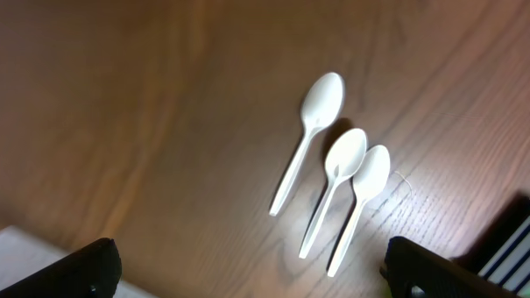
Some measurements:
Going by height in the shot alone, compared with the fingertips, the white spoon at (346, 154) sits higher.
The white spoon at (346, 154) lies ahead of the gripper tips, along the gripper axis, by 20.8 centimetres.
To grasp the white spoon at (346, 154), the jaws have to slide right.
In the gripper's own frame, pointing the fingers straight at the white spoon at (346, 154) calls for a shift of 10.5 centimetres to the right and 5.4 centimetres down.
